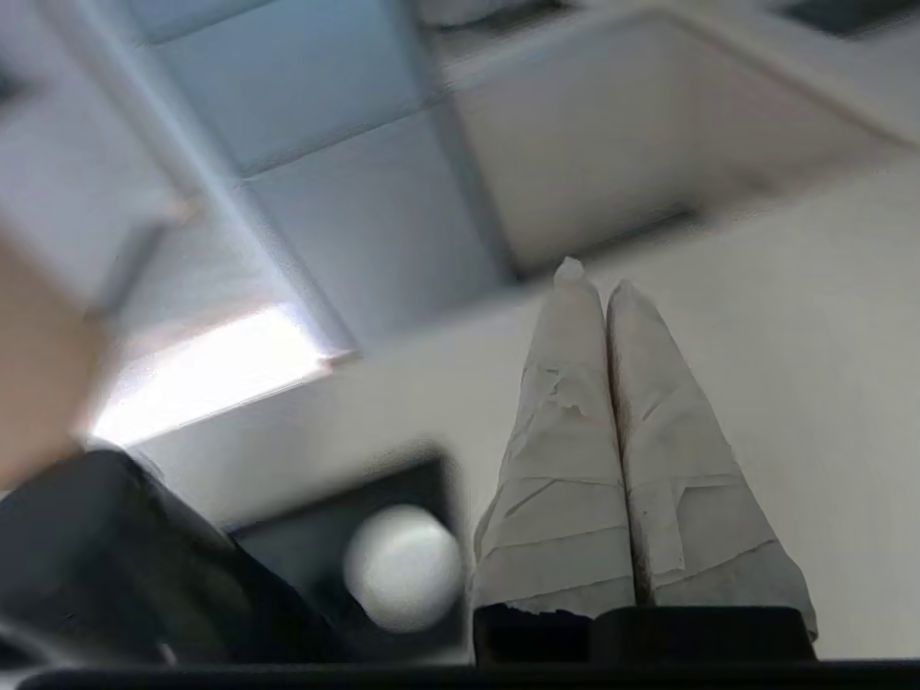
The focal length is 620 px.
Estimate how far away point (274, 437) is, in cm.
75.1
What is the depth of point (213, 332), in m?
2.598
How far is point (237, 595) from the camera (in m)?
0.528
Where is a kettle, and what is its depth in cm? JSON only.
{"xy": [107, 565], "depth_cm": 41.8}
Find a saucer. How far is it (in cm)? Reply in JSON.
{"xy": [403, 568], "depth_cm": 56.4}
